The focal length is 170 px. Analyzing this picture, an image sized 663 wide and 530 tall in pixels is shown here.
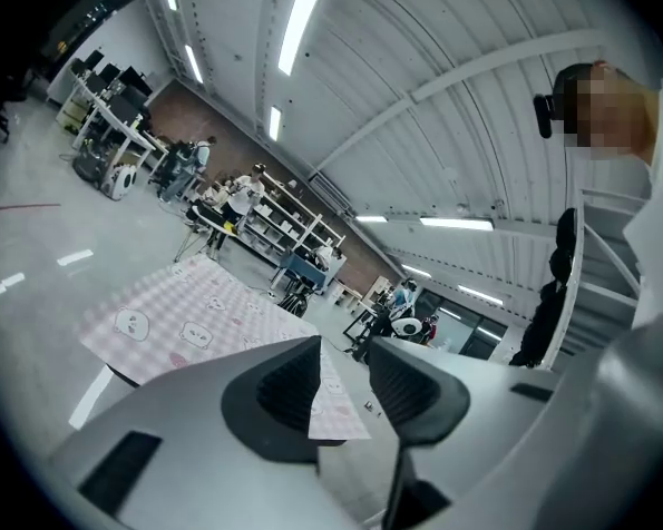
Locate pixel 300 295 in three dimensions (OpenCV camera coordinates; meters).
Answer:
(-0.481, 0.472, 2.547)

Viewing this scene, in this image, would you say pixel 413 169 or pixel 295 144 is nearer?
pixel 413 169

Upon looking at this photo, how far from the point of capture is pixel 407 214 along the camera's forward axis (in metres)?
3.671

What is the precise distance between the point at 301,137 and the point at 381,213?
9.488ft

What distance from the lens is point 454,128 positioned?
4.397ft

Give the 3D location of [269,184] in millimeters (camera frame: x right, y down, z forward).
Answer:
(-1855, -2347, 4480)

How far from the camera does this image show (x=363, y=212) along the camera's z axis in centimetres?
500.0

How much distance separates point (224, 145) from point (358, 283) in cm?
583.2

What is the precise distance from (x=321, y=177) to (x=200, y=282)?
15.819 feet

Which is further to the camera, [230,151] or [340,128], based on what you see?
[230,151]

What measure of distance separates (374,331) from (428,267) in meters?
3.065

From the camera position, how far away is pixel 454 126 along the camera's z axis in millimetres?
1317

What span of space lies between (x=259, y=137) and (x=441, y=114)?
16.137 ft

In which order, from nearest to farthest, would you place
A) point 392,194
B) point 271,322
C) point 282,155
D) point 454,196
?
1. point 271,322
2. point 454,196
3. point 392,194
4. point 282,155

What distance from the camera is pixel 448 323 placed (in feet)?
13.866

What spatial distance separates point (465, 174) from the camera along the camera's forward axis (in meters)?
1.777

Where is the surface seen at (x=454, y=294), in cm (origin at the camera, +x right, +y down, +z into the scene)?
(366.4, 92.9, 428.4)

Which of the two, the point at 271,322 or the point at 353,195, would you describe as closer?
the point at 271,322

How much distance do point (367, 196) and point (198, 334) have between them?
4.508 metres

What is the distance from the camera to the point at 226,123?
11.685 ft

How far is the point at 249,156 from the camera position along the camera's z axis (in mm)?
4130

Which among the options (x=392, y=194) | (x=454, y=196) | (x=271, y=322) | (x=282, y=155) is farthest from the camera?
(x=282, y=155)

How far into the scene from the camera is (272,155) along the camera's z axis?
172.91 inches
